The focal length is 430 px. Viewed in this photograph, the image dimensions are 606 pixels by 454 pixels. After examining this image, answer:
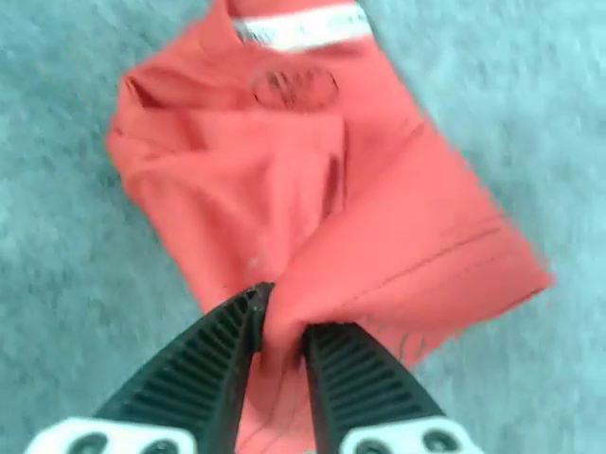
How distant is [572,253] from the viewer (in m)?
0.22

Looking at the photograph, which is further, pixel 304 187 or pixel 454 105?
pixel 454 105

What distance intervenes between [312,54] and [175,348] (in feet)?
0.45

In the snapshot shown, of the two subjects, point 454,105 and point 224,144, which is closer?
point 224,144

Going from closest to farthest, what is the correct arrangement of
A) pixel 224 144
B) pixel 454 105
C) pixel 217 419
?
1. pixel 217 419
2. pixel 224 144
3. pixel 454 105

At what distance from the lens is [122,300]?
206mm

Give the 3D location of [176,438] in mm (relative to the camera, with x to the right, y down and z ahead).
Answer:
(-22, 35, 71)

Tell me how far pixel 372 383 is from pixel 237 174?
0.11 m

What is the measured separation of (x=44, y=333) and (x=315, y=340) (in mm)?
164

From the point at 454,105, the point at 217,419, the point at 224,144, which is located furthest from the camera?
the point at 454,105

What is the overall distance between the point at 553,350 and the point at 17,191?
27.8cm

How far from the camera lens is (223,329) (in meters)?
0.11

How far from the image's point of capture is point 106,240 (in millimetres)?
199

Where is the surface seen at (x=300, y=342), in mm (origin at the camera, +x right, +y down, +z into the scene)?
(-3, 32, 119)

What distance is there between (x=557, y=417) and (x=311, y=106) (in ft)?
0.72

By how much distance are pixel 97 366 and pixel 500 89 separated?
9.27 inches

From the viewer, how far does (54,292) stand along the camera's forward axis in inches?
7.95

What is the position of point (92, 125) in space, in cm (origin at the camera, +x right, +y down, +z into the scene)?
(-9.6, -4.5, 18.7)

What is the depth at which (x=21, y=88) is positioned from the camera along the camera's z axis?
18.1 centimetres

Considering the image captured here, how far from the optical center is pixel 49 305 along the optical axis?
20.3cm

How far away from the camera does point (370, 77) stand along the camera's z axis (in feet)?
0.61

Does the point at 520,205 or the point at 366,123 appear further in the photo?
the point at 520,205

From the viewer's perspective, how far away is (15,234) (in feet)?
0.64
